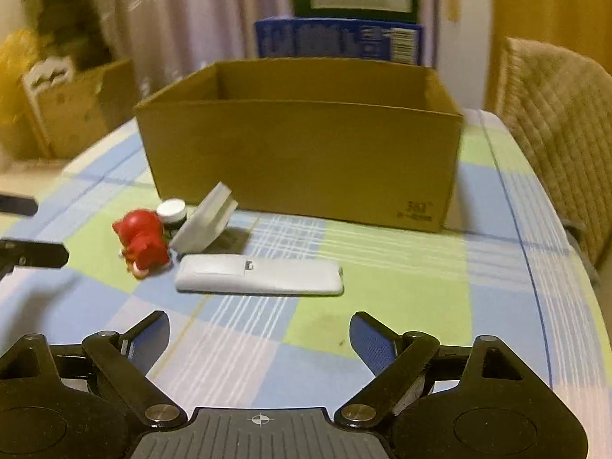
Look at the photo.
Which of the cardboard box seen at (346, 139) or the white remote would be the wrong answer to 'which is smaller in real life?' the cardboard box
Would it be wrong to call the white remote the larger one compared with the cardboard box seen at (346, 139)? yes
